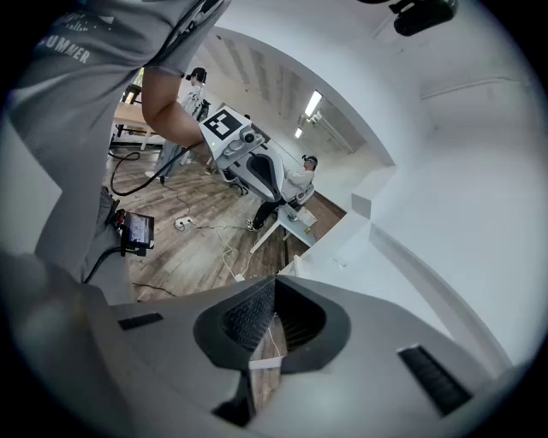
Seen from the camera, of the point at (247, 206) and the point at (178, 212) the further one is the point at (247, 206).
The estimated distance from the point at (321, 223) to the point at (247, 206) is 1.6 metres.
From the camera's viewpoint, the farther of the point at (368, 152) and the point at (387, 207) is the point at (368, 152).
